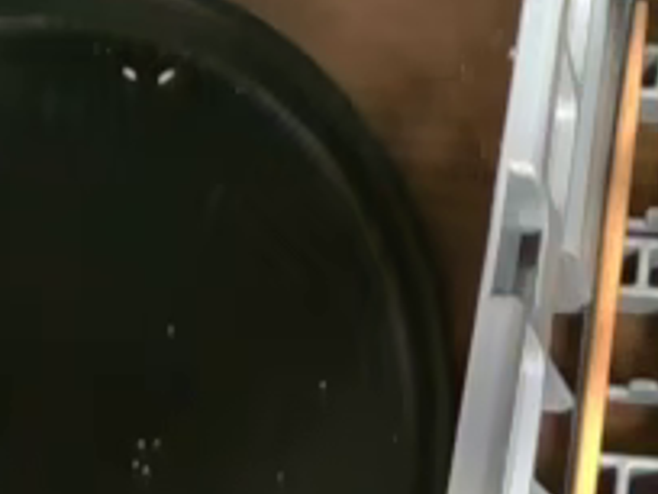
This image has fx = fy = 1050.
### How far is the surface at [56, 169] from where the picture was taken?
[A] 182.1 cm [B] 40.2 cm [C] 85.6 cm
[B]

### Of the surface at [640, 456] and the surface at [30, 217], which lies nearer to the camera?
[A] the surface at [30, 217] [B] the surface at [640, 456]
[B]

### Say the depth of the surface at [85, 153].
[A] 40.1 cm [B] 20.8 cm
[A]

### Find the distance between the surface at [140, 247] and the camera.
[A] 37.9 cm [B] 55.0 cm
[A]

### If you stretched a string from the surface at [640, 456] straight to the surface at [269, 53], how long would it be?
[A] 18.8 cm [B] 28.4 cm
[A]

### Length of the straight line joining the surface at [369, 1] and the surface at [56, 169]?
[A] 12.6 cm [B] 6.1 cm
[A]

